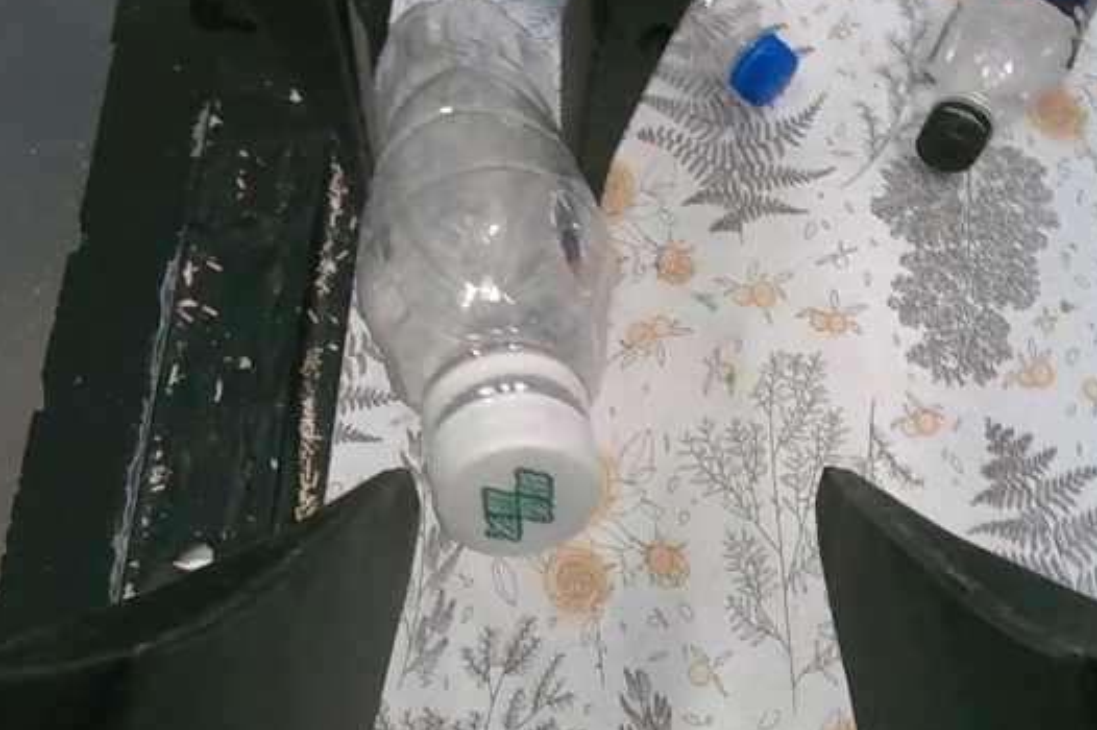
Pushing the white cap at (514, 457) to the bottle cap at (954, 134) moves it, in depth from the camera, farther
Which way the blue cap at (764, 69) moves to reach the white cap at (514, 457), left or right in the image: left.
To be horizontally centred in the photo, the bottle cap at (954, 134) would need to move left.
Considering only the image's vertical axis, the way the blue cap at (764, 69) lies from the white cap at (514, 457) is up.
